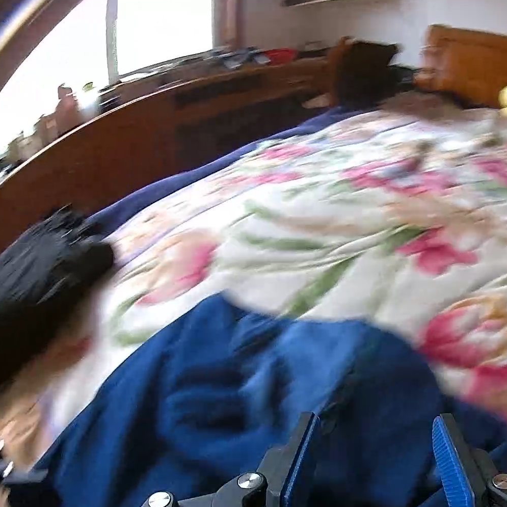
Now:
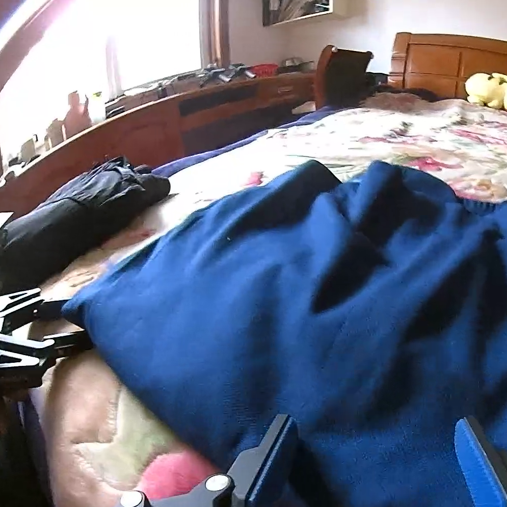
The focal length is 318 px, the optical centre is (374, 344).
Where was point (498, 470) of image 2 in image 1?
on the gripper
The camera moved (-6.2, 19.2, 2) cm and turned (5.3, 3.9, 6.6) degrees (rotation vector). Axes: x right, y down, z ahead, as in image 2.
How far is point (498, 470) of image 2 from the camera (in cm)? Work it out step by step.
Same point in image 1: it moves with the camera, so can't triangulate
Depth by eye ≈ 8.0 cm
